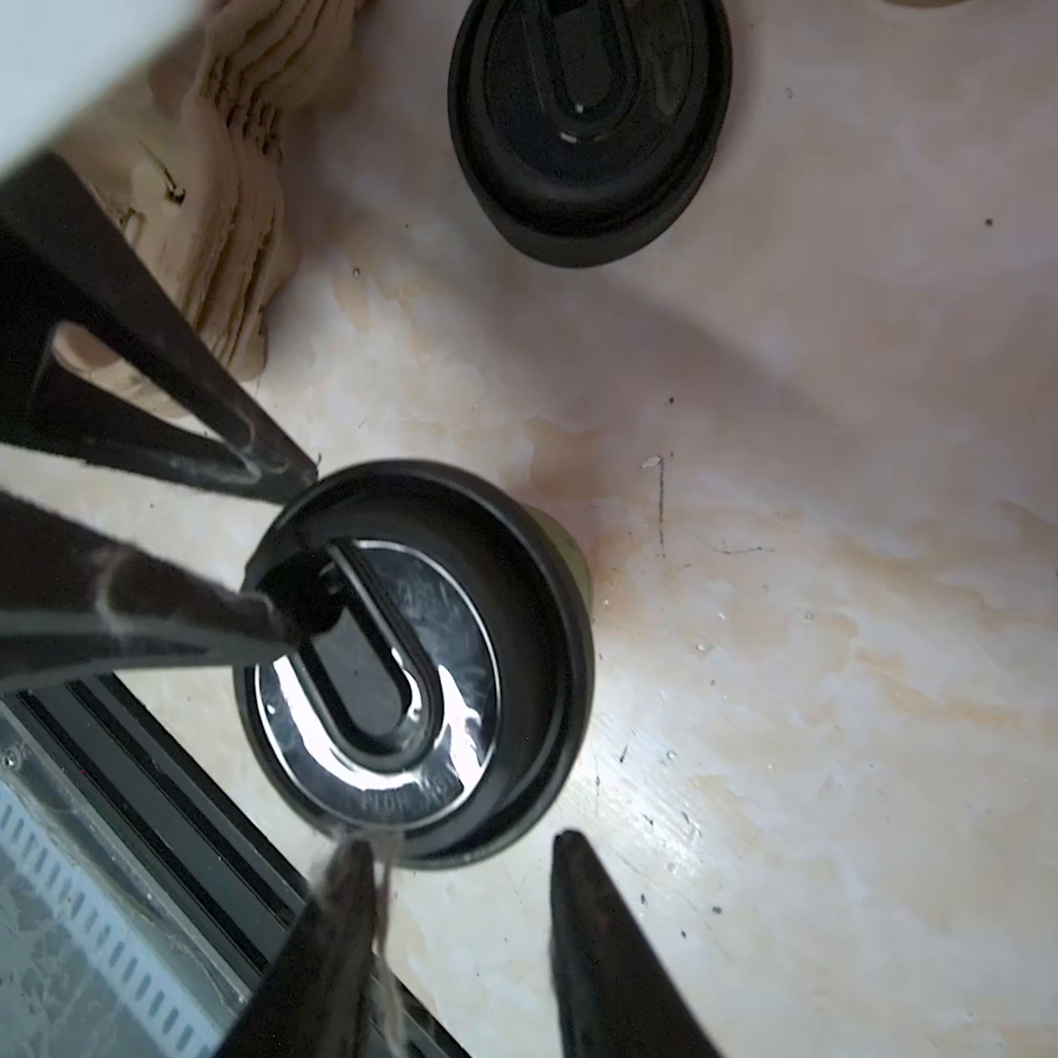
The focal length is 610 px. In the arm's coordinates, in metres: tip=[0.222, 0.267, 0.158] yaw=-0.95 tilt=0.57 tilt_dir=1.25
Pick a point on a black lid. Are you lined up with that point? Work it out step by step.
Black lid: at (584, 84)
Where the gripper would land: (502, 788)
Gap right in the image ≈ 0.006 m
Gap up in the image ≈ 0.169 m
Image right, in the arm's axes = (cos(yaw), sin(yaw)) = (cos(-0.95), sin(-0.95)) = (0.582, -0.813)
Image up, in the arm's axes = (-sin(yaw), cos(yaw)) = (0.813, 0.582)
Move = gap right × image right + gap up × image up = 0.006 × (0.582, -0.813) + 0.169 × (0.813, 0.582) = (0.141, 0.093) m
Target = tip + move = (0.222, 0.267) + (0.141, 0.093) = (0.363, 0.360) m
Length of the move = √(0.141² + 0.093²) = 0.169 m
Lined up (within 0.02 m)? 0.169 ≥ 0.02, so no
